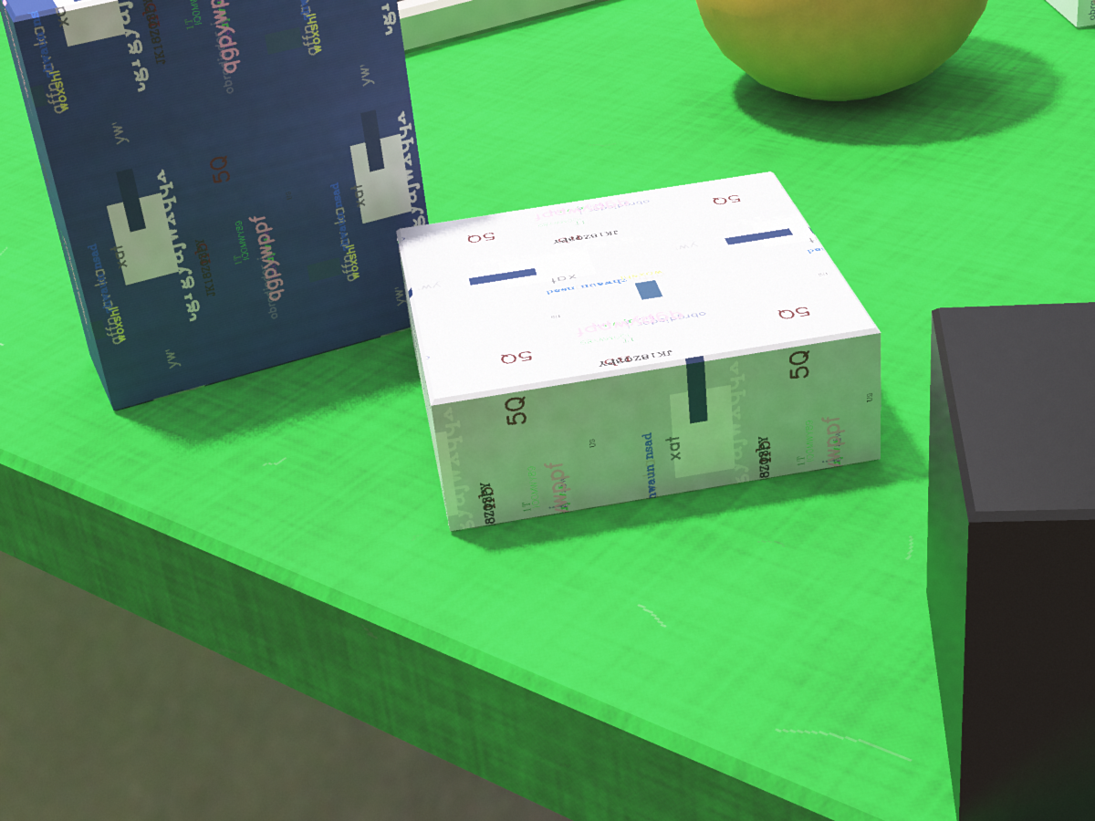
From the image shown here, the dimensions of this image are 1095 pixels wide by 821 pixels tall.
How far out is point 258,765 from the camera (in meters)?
1.03

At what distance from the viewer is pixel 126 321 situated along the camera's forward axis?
1.220 feet

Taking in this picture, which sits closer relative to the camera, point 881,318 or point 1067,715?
point 1067,715

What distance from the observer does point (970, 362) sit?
25.7 centimetres

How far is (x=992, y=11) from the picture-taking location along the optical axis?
53.5cm

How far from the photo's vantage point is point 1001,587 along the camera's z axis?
0.758 feet

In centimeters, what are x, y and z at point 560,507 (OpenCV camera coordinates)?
(0.2, 1.8, 33.1)

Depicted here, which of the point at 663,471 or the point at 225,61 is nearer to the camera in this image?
the point at 663,471

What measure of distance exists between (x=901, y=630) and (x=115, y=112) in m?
0.18

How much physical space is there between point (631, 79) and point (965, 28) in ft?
0.32

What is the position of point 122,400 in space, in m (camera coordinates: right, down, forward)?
(-0.089, -0.002, 0.380)

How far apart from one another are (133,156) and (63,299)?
0.274 feet

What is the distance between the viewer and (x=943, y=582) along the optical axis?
0.877 ft

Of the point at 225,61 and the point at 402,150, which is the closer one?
the point at 225,61

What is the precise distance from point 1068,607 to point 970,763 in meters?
0.03

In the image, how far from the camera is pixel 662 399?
12.71 inches

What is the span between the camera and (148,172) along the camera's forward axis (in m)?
0.36

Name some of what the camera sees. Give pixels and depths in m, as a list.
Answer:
- box (635,349): 0.324 m
